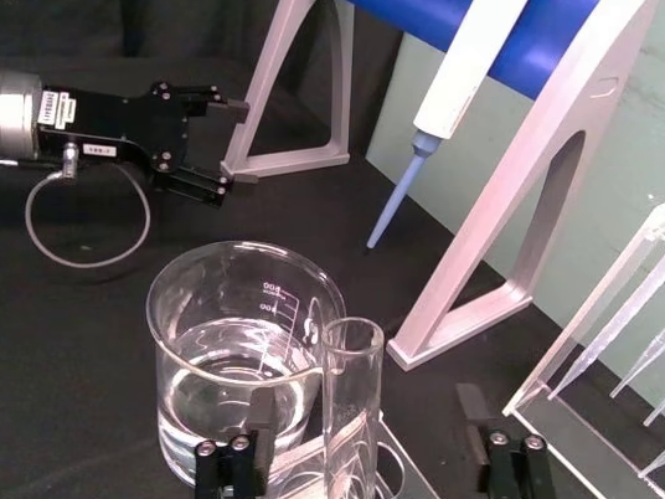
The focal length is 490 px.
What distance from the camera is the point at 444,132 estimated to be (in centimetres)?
32.2

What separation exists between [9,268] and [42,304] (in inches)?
1.94

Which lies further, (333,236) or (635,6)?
(333,236)

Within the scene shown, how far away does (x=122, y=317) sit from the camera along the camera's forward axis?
36.7 centimetres

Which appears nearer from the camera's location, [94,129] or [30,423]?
[30,423]

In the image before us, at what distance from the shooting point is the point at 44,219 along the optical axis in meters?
0.43

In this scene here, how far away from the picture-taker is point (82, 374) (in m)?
0.33

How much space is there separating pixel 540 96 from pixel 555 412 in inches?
9.17

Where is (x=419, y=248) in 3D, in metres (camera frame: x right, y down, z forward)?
(0.094, -0.001, 0.526)

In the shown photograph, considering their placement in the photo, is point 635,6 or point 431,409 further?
point 431,409

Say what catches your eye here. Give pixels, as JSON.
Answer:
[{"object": "clear glass test tube", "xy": [349, 373]}]

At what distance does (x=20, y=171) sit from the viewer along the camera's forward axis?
0.47 m

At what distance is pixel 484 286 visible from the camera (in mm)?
498

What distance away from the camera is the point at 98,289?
1.253 feet

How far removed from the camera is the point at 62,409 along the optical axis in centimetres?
30.4

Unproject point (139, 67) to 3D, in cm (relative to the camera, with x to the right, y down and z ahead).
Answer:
(-28.8, -27.1, 72.1)

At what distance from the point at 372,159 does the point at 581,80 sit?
837 millimetres

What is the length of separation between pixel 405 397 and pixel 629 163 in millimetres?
513
